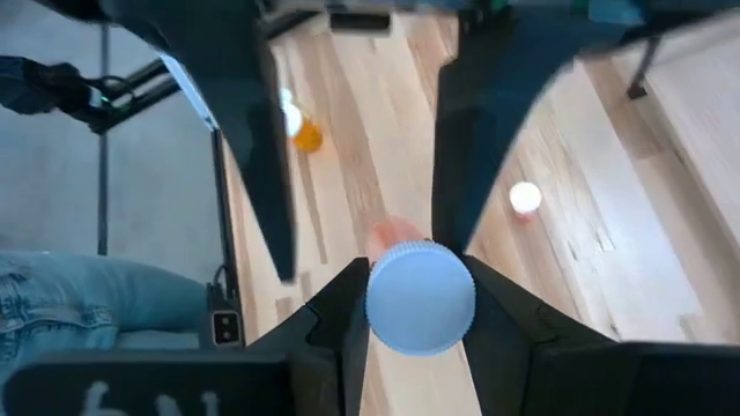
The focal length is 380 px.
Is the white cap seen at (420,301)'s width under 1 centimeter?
Nope
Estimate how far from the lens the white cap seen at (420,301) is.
~8.6 centimeters
